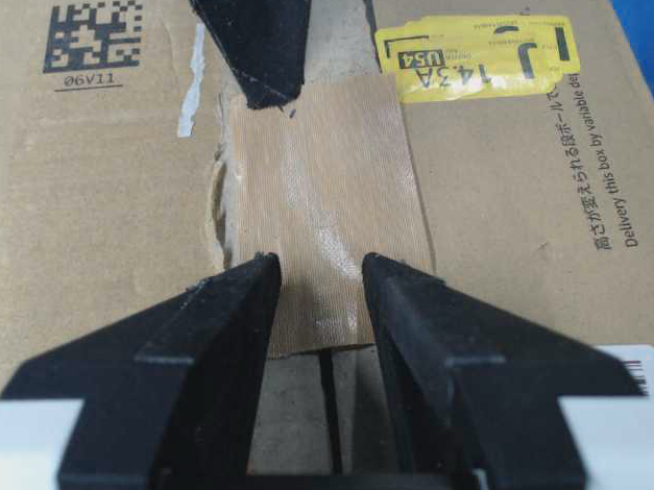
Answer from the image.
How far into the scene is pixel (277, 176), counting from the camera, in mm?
187 millimeters
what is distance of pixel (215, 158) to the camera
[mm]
191 millimeters
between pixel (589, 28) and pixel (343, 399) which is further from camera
pixel (589, 28)
